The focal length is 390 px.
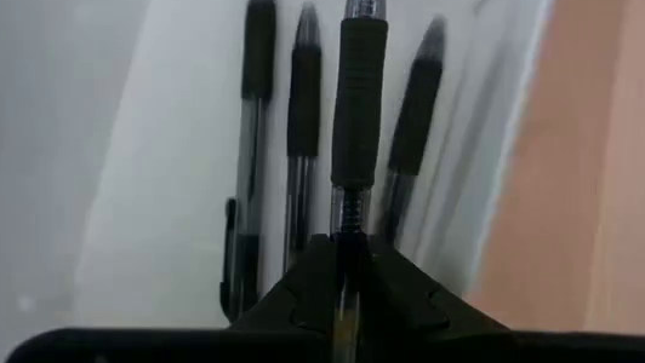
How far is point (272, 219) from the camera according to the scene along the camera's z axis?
149mm

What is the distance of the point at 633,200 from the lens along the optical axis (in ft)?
0.460

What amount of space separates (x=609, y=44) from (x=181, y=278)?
180 mm

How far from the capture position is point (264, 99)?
150 mm

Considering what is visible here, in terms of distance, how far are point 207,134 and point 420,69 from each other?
0.277ft

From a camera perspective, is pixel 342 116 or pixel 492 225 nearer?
pixel 342 116

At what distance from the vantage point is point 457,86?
148 mm

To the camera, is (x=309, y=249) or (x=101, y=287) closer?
(x=309, y=249)

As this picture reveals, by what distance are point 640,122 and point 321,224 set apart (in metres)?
0.119

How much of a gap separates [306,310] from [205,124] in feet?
0.355

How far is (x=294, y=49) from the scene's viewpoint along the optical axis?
0.149m

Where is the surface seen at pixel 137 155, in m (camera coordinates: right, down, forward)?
(-0.073, -0.010, 0.153)

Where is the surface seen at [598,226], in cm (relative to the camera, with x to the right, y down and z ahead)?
(9.8, 1.6, 14.1)

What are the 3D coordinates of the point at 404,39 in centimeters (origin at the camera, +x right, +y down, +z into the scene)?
(3.1, -5.4, 14.9)

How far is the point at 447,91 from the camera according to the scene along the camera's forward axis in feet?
0.486

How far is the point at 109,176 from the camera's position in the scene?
0.498ft

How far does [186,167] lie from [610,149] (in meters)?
0.156

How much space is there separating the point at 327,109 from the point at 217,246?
67 mm

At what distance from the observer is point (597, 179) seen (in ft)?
0.465

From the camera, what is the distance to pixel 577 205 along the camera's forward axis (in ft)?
0.465
